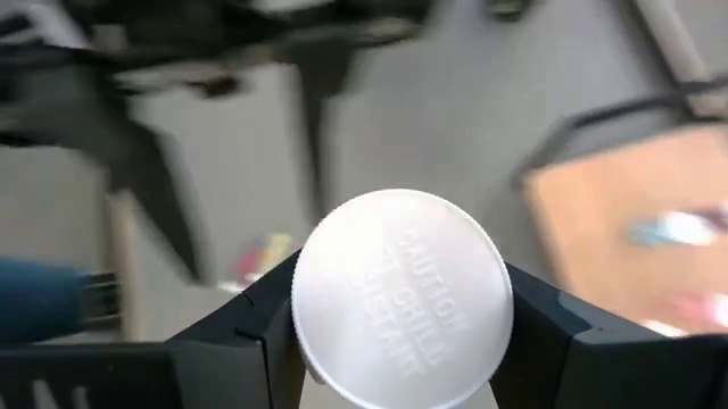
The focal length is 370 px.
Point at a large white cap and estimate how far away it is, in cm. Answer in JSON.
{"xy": [403, 301], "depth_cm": 7.0}
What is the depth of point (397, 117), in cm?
48.8
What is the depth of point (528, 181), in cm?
40.2
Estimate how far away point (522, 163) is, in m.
0.449
